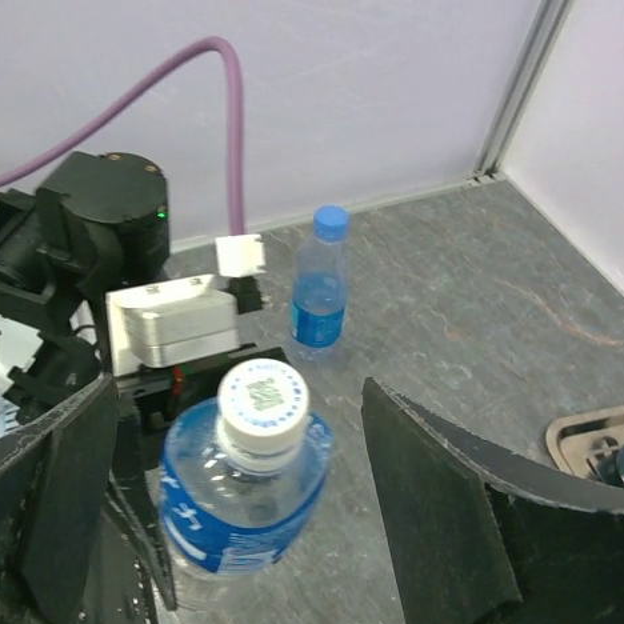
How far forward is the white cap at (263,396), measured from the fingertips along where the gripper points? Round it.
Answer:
0.01 meters
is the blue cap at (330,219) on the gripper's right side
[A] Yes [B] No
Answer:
[A] Yes
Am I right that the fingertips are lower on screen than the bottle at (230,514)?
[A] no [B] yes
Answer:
[A] no
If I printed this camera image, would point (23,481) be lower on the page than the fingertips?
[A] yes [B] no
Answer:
[A] yes
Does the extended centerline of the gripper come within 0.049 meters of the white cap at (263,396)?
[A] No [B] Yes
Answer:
[B] Yes
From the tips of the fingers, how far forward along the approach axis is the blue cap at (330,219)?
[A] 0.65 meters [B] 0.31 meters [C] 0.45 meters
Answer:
[B] 0.31 meters
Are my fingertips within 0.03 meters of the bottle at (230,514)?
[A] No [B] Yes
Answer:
[A] No
